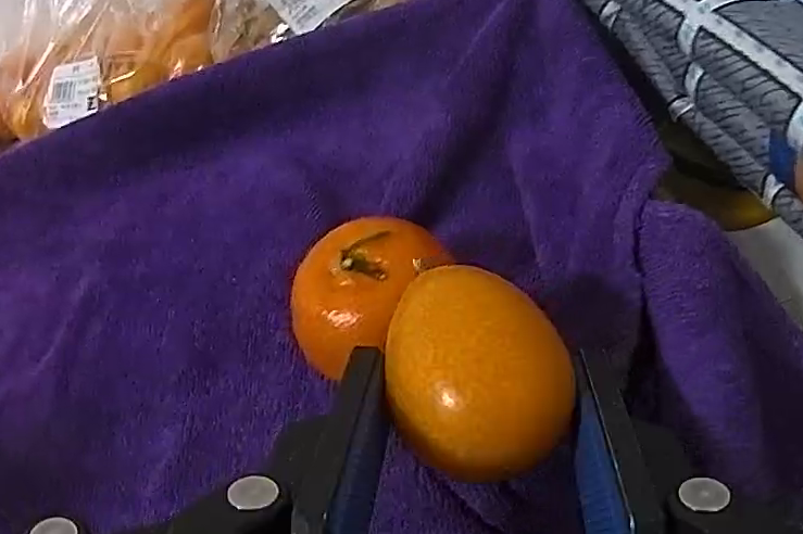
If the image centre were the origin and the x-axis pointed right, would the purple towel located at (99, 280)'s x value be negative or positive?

Negative

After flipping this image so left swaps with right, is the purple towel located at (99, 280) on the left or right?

Right

